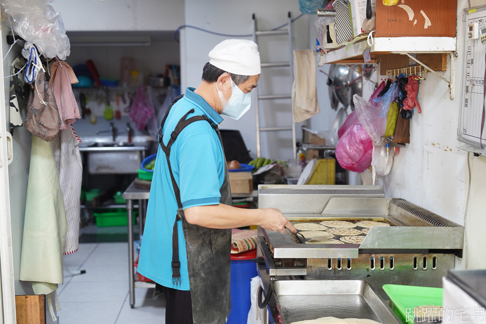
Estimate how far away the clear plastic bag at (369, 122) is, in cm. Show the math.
Edge pixels: (358, 95), (375, 145)
Real span ≈ 24.3 cm
Span in pixels = √((375 - 358)² + (145 - 95)²) = 53 px
Focal length ≈ 450 px
Depth = focal length × real span / span in pixels = 450 × 24.3 / 53 = 206.3 cm
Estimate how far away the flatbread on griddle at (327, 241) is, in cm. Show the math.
Edge pixels: (305, 242), (343, 242)
Real span ≈ 14.3 cm
Span in pixels = 343 - 305 = 38 px
Depth = focal length × real span / span in pixels = 450 × 14.3 / 38 = 169.3 cm
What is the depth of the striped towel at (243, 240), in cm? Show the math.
Edge pixels: (231, 241), (256, 241)
Real span ≈ 13.9 cm
Span in pixels = 256 - 231 = 25 px
Depth = focal length × real span / span in pixels = 450 × 13.9 / 25 = 250.2 cm
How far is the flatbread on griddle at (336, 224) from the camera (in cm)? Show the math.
Edge pixels: (321, 224), (355, 224)
Real span ≈ 15.1 cm
Span in pixels = 355 - 321 = 34 px
Depth = focal length × real span / span in pixels = 450 × 15.1 / 34 = 199.9 cm
